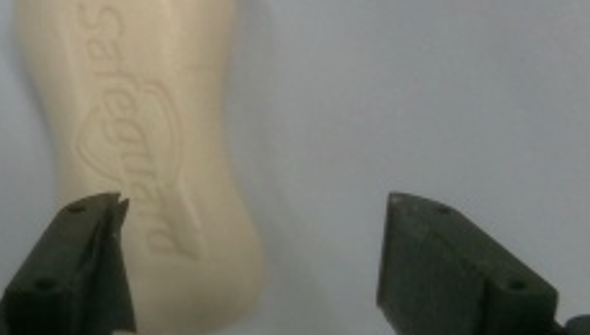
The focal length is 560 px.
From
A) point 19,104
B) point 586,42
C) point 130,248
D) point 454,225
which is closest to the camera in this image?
point 454,225

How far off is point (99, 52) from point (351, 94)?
0.07 metres

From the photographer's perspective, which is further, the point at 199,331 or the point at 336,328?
the point at 336,328

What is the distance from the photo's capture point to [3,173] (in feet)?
0.46

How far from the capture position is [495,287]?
0.245 ft

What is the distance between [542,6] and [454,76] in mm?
32

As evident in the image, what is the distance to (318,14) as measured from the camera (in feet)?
0.52

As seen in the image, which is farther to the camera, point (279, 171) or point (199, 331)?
point (279, 171)

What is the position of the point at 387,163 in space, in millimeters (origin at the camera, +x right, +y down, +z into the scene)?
(25, -1, 163)

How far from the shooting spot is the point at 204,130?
0.409 feet

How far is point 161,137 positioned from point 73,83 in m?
0.02

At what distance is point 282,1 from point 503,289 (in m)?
0.11

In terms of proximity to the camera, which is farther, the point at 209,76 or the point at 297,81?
the point at 297,81

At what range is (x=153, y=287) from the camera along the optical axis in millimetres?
120

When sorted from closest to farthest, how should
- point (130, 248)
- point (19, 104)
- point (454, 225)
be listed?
point (454, 225) → point (130, 248) → point (19, 104)

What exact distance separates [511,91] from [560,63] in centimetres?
1.6

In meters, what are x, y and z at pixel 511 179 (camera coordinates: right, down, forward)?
(0.060, 0.004, 0.170)

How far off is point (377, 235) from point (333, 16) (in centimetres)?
6.2

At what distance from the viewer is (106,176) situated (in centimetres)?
11.8

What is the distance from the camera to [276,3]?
0.515ft

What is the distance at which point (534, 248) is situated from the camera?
0.564ft

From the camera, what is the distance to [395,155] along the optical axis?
163 mm

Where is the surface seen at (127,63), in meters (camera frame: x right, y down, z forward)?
(-0.036, -0.023, 0.119)
